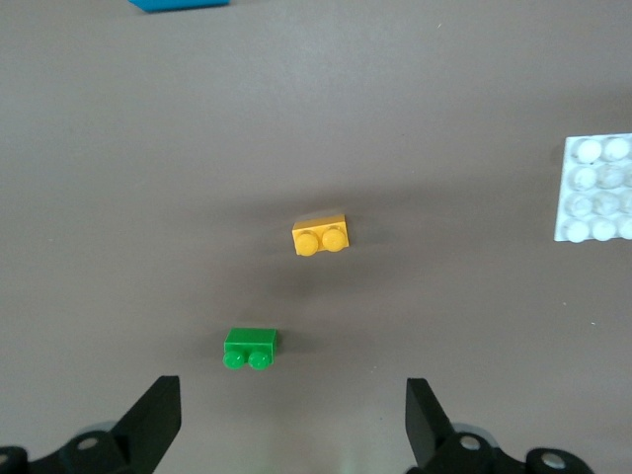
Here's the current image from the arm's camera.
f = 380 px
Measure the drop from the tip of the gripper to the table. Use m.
0.323
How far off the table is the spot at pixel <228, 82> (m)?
0.000
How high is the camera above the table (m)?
0.461
